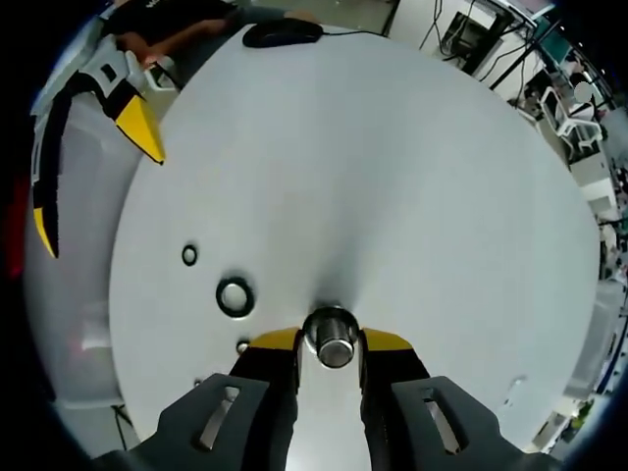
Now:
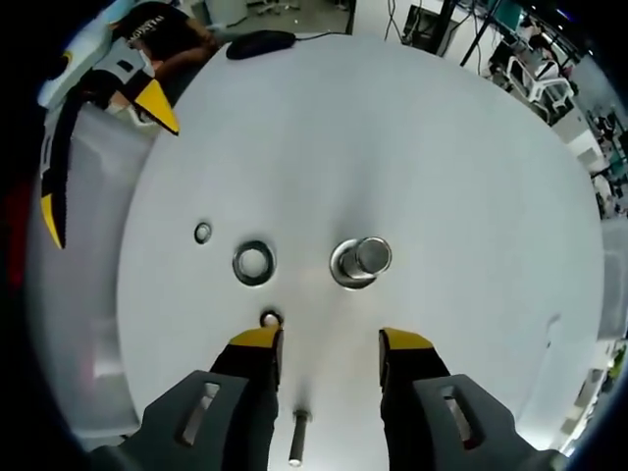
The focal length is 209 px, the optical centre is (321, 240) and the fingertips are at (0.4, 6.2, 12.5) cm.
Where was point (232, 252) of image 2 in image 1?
[215, 282]
